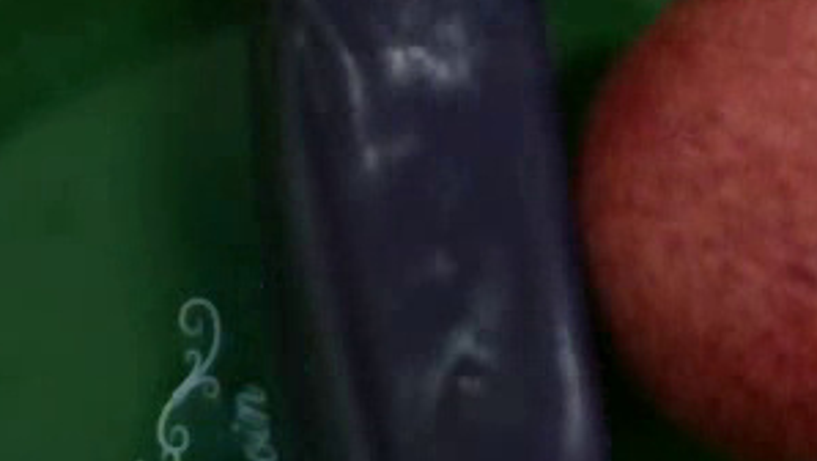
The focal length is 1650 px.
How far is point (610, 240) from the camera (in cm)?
19.2
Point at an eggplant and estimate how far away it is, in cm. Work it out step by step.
Pixel: (440, 360)
Edge pixels: (284, 335), (586, 292)
Apparent size = sqrt((586 - 284)^2 + (335 - 292)^2) = 305 px
True size: about 3.5 cm
Distance = focal length * true size / apparent size = 1650 * 3.5 / 305 = 18.9 cm
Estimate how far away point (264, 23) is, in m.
0.198
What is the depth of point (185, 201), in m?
0.237
